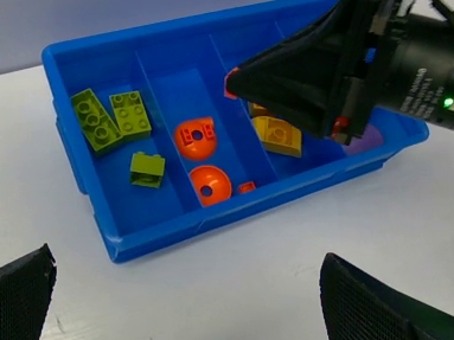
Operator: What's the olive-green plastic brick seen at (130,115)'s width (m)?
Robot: 0.032 meters.
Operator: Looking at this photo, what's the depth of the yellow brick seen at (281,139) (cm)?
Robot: 51.3 centimeters.
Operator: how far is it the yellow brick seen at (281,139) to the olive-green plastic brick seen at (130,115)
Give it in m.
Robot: 0.166 meters.
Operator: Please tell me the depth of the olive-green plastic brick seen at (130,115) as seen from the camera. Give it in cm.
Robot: 47.8 centimeters.
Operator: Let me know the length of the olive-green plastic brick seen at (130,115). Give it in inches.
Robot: 2.0 inches.
